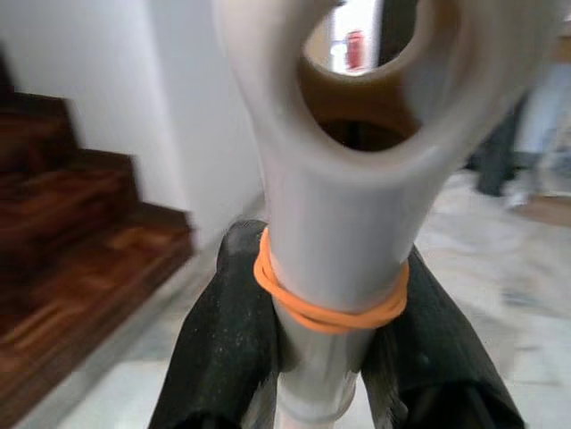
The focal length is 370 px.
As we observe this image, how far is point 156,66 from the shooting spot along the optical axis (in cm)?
89.7

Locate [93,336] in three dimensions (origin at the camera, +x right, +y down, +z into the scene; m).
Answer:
(-0.469, 0.289, 0.863)

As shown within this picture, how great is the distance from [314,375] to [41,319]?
0.98 metres

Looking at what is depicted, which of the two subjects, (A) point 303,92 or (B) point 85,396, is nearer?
(A) point 303,92

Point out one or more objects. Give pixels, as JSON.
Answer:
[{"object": "orange rubber band", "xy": [332, 309]}]

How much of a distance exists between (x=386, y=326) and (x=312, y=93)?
1.68 inches

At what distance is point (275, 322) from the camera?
0.210 ft

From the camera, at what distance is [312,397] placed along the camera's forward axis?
0.268 ft

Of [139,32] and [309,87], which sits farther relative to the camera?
[139,32]

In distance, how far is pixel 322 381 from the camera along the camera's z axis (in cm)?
7.5

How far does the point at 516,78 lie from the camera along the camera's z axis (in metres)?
0.05

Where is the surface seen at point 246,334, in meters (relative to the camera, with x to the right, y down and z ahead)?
(-0.007, 0.019, 0.058)

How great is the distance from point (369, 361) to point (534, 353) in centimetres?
107.8

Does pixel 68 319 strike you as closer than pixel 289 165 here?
No

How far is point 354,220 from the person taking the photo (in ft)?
0.18

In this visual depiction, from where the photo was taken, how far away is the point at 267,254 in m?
0.06

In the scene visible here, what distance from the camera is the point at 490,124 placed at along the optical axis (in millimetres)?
55
